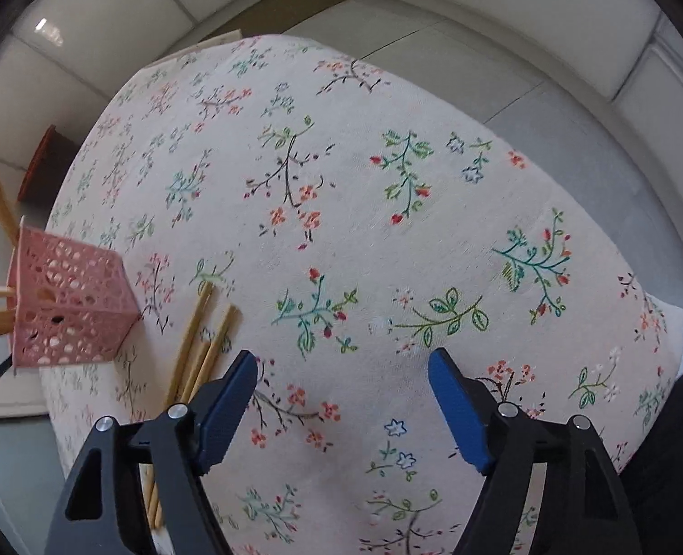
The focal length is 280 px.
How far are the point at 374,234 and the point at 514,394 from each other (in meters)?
0.10

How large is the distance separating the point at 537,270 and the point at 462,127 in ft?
0.28

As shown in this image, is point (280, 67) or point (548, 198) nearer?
point (548, 198)

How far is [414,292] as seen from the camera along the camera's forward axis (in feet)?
0.40

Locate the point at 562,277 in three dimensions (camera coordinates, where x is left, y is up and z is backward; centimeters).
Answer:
(-10.8, 0.1, -10.6)

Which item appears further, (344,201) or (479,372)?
(344,201)

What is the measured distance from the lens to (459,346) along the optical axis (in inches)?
4.52

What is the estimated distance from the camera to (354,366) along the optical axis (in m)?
0.12

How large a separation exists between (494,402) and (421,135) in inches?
5.16

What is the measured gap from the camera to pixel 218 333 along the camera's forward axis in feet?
0.46

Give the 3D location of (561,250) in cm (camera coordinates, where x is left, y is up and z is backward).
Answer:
(-10.9, 1.4, -10.7)

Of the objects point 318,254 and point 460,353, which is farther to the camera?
point 318,254

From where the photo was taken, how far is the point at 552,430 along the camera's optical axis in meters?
0.06

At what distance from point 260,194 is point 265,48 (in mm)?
158

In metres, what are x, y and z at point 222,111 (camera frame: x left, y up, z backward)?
(0.092, 0.128, -0.174)

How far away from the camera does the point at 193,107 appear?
18.6cm

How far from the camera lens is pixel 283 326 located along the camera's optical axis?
0.14m

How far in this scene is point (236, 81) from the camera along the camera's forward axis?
17.8 centimetres

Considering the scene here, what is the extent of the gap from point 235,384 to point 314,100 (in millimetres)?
165

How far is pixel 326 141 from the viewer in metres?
0.14

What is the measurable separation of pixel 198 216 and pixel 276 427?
0.14 metres
